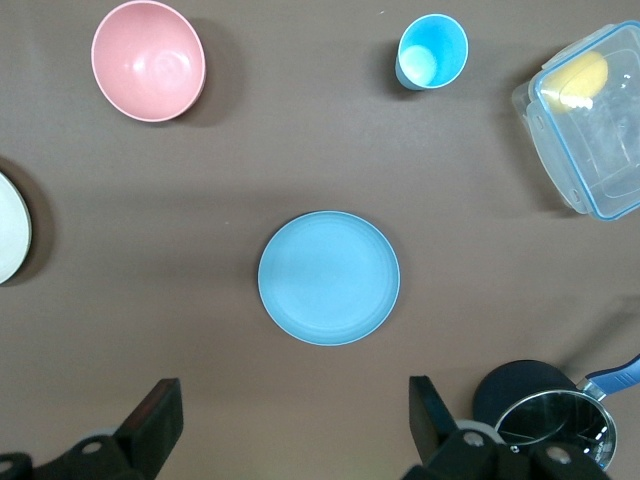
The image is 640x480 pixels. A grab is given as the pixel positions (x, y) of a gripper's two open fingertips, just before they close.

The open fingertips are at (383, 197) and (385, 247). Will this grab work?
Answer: No

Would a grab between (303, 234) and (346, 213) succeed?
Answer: No

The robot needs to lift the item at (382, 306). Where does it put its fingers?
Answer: [[316, 199], [319, 252]]

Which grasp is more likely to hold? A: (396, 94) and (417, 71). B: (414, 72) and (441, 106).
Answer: A

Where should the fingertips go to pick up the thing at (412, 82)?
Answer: [[396, 88], [412, 73]]

